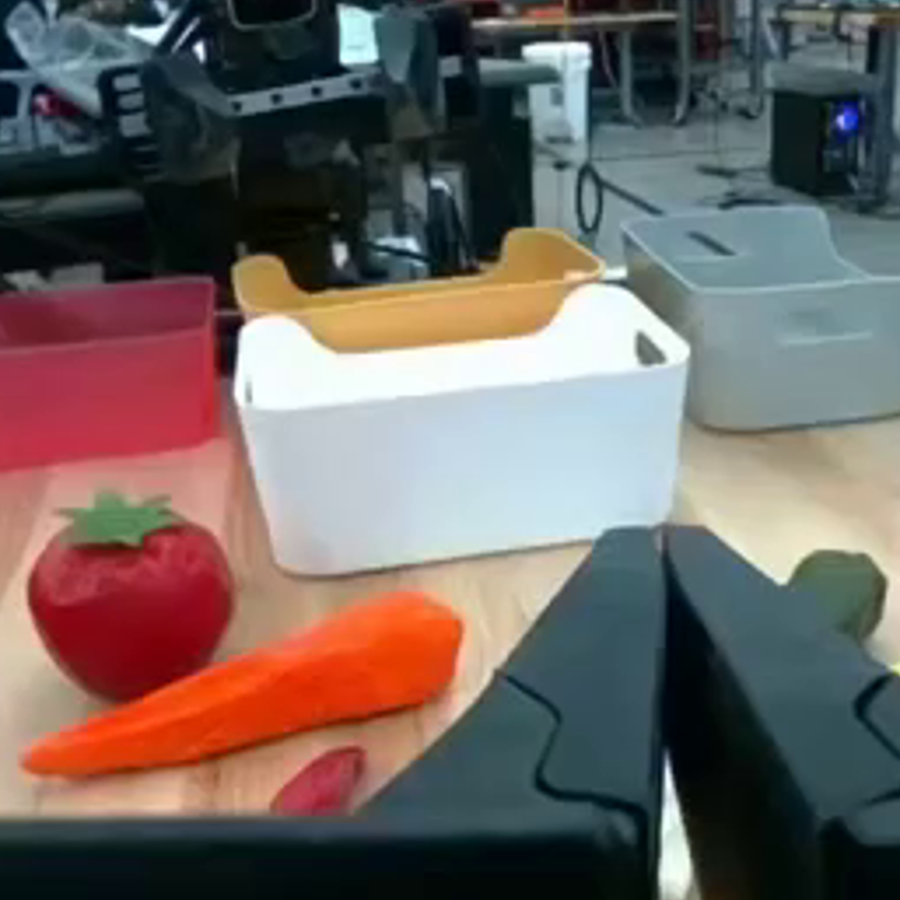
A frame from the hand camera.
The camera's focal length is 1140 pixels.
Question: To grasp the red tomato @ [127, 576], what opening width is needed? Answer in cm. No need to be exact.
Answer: The red tomato @ [127, 576]: about 7 centimeters.

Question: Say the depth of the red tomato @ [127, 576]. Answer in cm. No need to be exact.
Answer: It's about 38 centimeters away.

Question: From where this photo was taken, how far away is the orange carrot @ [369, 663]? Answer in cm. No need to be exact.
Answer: Somewhere near 38 centimeters.

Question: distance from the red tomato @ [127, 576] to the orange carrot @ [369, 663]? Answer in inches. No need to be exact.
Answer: They're about 3 inches apart.

